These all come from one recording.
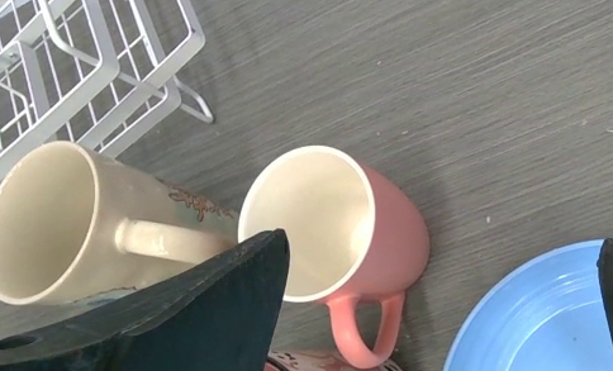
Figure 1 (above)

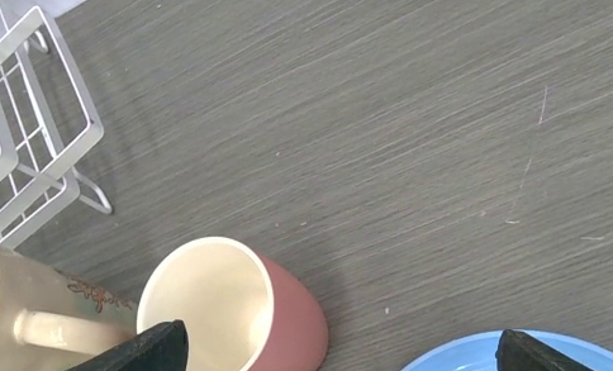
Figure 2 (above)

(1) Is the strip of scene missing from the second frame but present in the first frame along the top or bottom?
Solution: Bottom
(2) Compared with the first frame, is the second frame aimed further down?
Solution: No
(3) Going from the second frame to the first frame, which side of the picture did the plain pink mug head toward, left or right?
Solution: Right
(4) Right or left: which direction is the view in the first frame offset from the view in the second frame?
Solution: Left
